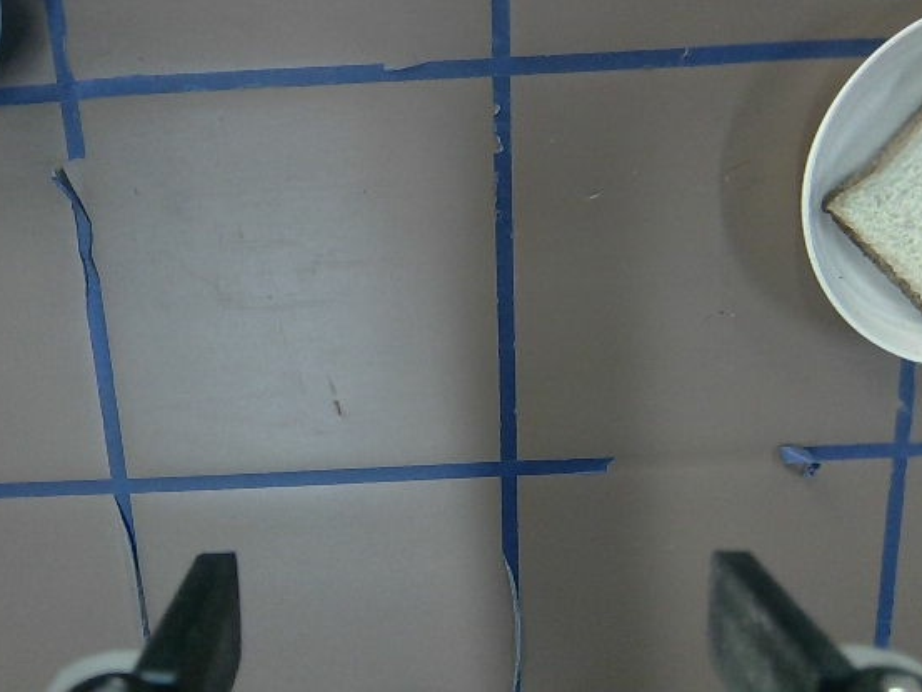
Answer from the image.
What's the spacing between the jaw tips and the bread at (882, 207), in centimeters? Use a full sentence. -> The gap from the gripper tips to the bread at (882, 207) is around 37.4 cm.
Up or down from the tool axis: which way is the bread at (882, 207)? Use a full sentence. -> In gripper coordinates, pointing straight at the bread at (882, 207) requires the gripper to move up.
